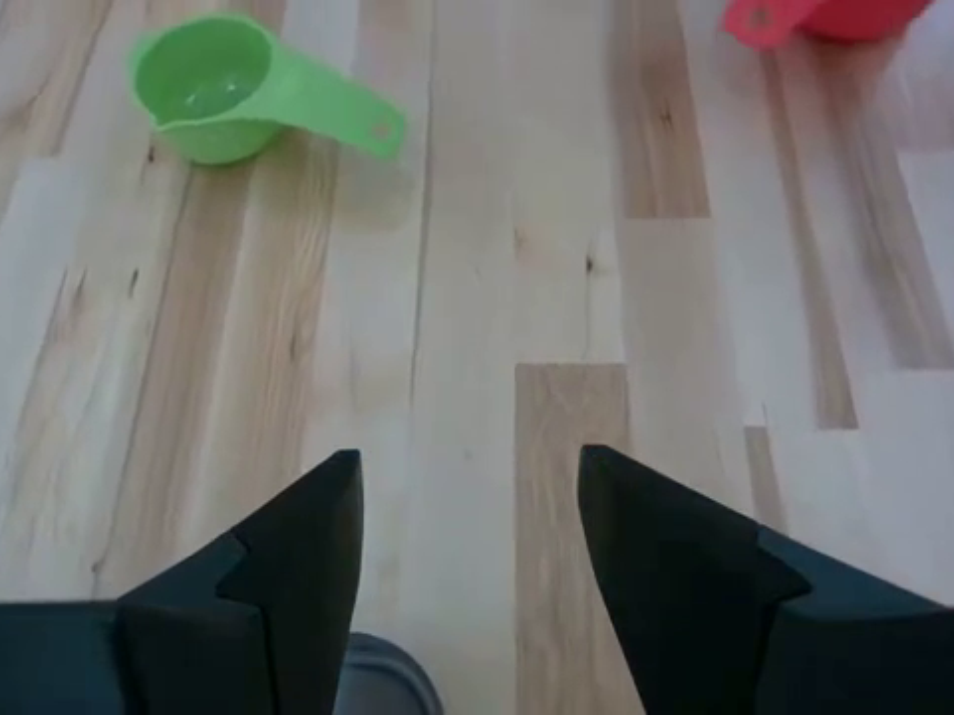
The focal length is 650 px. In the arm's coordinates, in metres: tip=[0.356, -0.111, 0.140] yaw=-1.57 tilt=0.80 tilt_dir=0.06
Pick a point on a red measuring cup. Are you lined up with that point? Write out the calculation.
Red measuring cup: pixel (851, 28)
Where the gripper would land if lowered vertically: (463, 585)
Offset right in the picture: about 0.205 m
Offset up in the picture: about 0.261 m
Picture right, in the arm's axes = (cos(yaw), sin(yaw)) = (cos(-1.57), sin(-1.57)) = (0.001, -1.000)
Picture up, in the arm's axes = (-sin(yaw), cos(yaw)) = (1.000, 0.001)
Move = offset right * picture right + offset up * picture up = 0.205 * (0.001, -1.000) + 0.261 * (1.000, 0.001) = (0.261, -0.205) m
New position = tip + move = (0.356, -0.111) + (0.261, -0.205) = (0.617, -0.316) m
Distance to move = sqrt(0.261^2 + (-0.205)^2) = 0.332 m
Lined up (within 0.02 m)? 0.332 >= 0.02, so no
